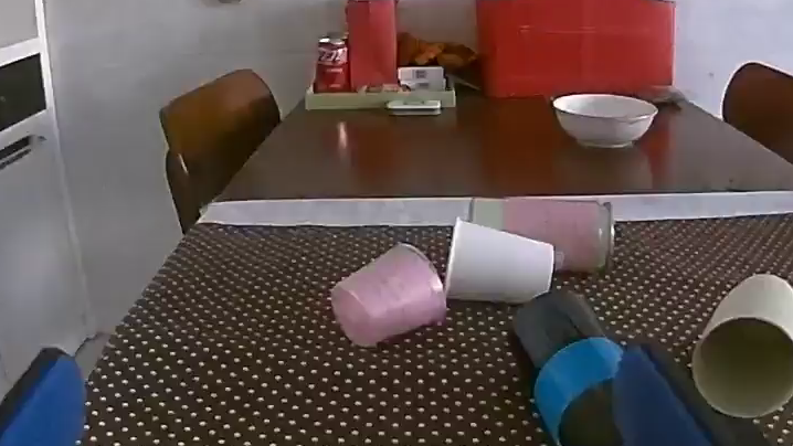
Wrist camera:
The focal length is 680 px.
To lose sight of the white bowl at <601, 119> as quickly as possible by panning, which way should the camera go, left or right?
Answer:
Left
With y growing downward, would a filter keeping objects whose y is greater than the y of the red can at <330, 50> keep the white paper cup at <490, 264>?
Answer:
Yes
Stretching a string straight from the camera to each, which of the white paper cup at <490, 264> or the red can at <330, 50> needs more string?
Answer:
The red can
Would the white bowl at <601, 119> be right of centre in a horizontally flipped copy of this image?
Answer:
No
